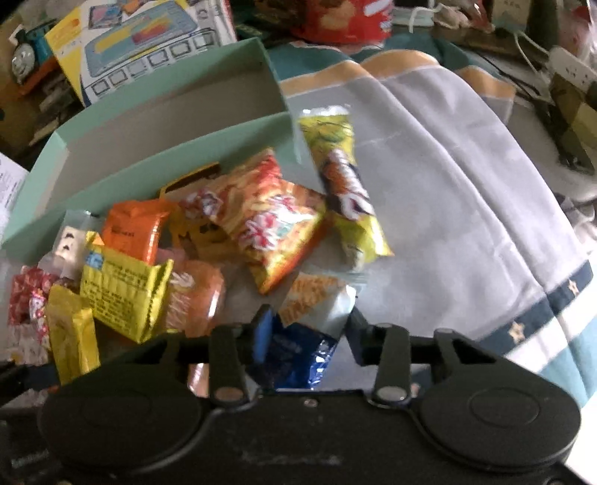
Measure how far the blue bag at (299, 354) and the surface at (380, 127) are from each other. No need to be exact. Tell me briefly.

It's about 229 millimeters.

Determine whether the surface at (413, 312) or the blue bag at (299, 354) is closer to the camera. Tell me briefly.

The blue bag at (299, 354) is the nearer one.

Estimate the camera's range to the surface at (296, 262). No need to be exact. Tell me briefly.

Maybe 184 millimeters.

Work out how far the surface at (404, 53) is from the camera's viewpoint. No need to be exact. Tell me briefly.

Roughly 312 millimeters.

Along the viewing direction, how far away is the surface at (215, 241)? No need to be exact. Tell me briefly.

Somewhere near 197 millimeters.

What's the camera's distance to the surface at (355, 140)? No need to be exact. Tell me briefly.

Roughly 248 millimeters from the viewpoint.

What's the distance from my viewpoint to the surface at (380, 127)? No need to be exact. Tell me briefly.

I'd estimate 255 millimeters.

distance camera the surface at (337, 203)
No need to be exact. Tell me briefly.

174 millimeters or so.

